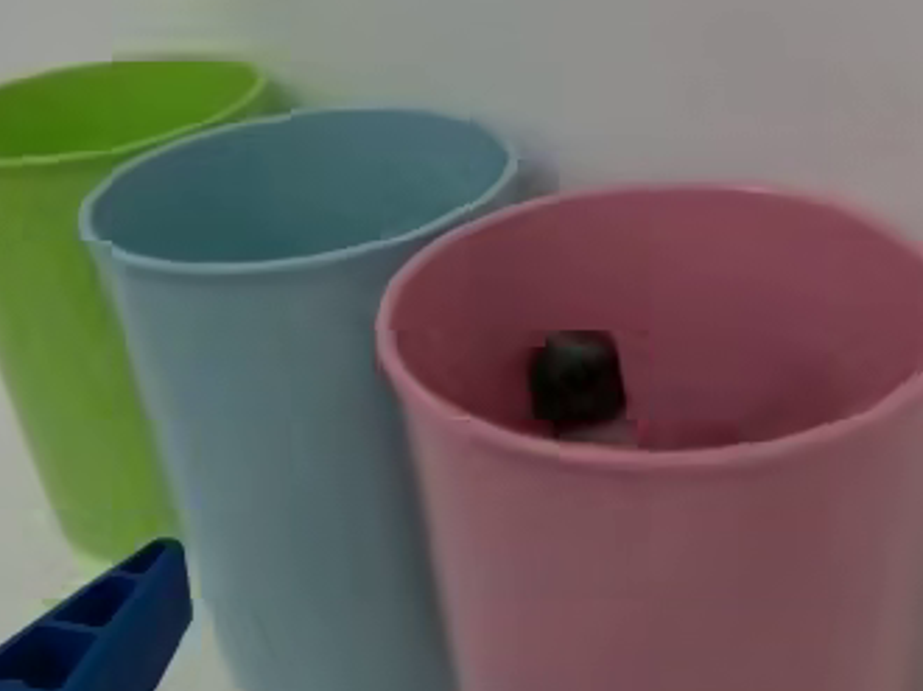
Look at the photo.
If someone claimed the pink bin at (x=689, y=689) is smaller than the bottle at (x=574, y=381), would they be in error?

Yes

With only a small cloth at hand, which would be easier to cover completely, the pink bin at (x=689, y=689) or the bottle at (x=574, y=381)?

The bottle

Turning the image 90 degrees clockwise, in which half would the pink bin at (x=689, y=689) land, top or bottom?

Bottom

